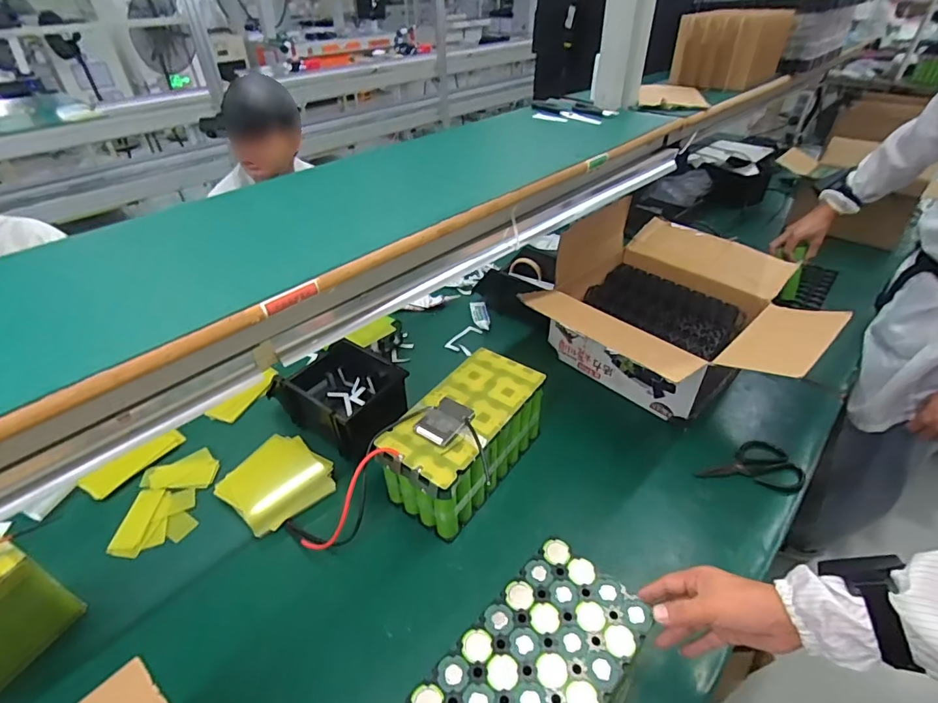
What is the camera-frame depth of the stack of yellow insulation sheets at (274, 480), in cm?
78.8
